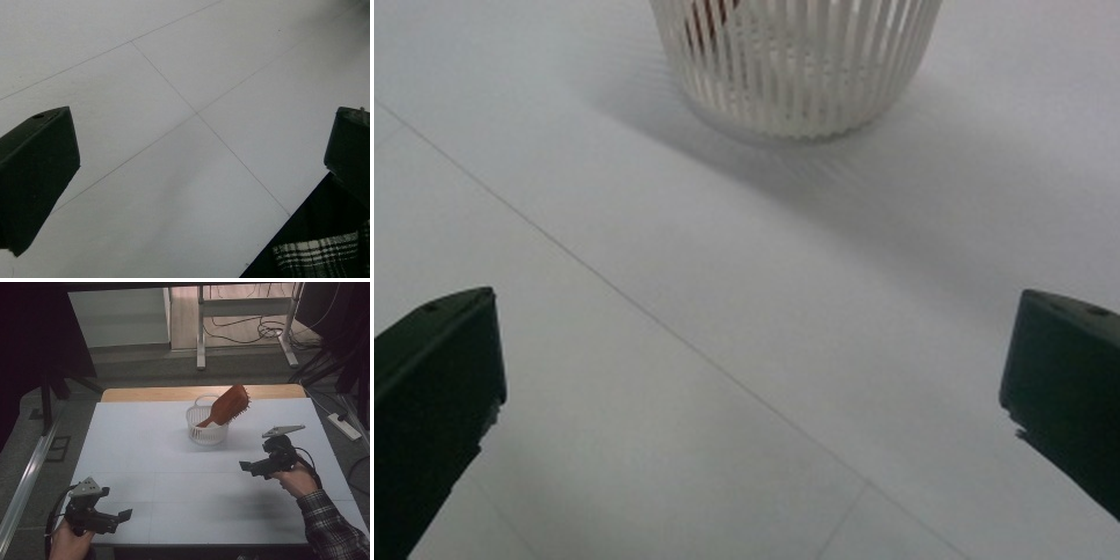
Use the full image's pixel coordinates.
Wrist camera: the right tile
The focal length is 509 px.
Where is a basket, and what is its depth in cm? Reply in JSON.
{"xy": [794, 62], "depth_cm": 19.8}
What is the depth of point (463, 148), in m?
0.276
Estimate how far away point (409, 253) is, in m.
0.247
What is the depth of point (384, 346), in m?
0.070
